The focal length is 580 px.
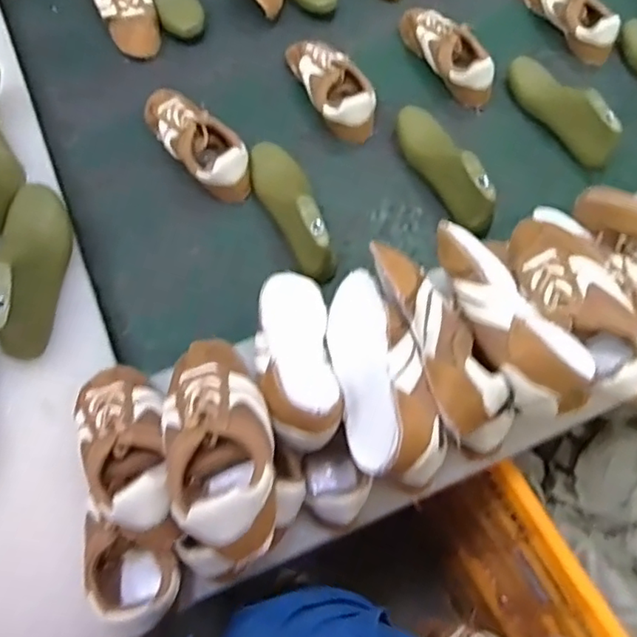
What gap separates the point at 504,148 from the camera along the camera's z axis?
0.90 metres

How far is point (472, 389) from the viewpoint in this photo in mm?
548

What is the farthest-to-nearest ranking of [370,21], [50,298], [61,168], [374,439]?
[370,21] → [61,168] → [50,298] → [374,439]

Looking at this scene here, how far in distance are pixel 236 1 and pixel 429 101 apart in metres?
0.39

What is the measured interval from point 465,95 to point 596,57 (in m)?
0.27

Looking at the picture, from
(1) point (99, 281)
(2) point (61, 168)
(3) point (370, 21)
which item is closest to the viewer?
(1) point (99, 281)

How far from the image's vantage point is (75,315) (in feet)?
2.27

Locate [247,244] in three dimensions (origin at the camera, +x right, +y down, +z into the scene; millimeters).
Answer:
(-97, -101, 805)

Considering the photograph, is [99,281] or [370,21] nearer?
[99,281]

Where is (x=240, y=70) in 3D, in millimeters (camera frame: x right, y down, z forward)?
(-126, -401, 944)

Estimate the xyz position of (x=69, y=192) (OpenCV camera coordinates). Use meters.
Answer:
(-0.343, -0.174, 0.805)

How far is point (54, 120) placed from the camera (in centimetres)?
88.0

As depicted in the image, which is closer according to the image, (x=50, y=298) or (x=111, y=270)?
(x=50, y=298)

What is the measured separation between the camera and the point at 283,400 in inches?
20.72

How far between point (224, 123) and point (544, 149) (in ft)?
1.61

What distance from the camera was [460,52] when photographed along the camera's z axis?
0.92 metres

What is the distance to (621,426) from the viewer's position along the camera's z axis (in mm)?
841

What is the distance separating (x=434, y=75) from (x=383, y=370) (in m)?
0.62

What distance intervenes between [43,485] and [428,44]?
2.769 feet

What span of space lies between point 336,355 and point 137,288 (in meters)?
0.31

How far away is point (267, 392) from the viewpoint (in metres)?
0.54

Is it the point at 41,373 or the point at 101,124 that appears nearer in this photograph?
the point at 41,373

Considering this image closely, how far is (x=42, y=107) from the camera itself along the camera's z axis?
2.912 ft
